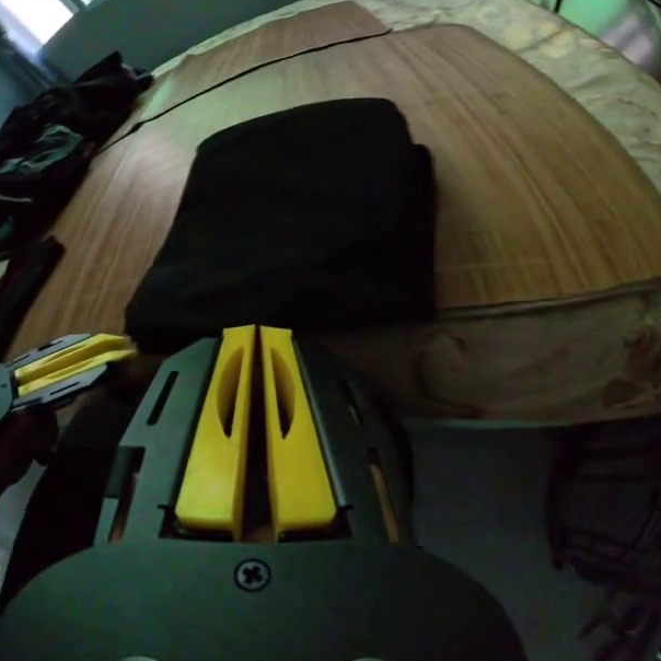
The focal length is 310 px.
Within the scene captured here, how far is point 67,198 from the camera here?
59.7cm

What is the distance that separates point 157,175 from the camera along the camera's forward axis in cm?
46.0

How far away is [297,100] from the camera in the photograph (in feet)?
1.460

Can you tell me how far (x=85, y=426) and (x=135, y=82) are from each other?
1270mm

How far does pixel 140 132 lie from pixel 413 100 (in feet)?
2.241

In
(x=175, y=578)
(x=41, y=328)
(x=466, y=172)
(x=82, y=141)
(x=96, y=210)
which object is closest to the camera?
(x=175, y=578)

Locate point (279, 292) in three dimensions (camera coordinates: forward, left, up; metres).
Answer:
(0.224, 0.037, 0.028)

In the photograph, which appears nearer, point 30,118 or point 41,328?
point 41,328

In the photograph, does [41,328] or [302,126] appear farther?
[41,328]

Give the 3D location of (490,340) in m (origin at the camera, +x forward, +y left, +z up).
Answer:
(0.230, -0.127, -0.007)

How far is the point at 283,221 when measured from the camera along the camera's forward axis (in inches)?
10.11

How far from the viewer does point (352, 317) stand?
216 mm

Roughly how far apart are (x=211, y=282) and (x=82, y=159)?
862 mm

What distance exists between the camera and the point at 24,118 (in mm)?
505

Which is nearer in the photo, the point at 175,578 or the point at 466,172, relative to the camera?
the point at 175,578

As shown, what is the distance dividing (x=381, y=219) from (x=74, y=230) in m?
0.654

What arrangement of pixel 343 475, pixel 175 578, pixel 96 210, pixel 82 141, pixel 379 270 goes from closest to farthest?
pixel 175 578 → pixel 343 475 → pixel 379 270 → pixel 96 210 → pixel 82 141

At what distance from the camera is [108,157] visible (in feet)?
2.006

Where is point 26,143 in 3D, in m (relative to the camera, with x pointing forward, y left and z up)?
(0.521, 0.891, 0.620)

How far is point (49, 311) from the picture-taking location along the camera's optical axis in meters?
0.386

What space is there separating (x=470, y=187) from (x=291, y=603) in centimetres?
33.8

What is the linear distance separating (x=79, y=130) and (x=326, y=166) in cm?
98.7

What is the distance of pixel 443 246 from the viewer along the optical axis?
0.257 m
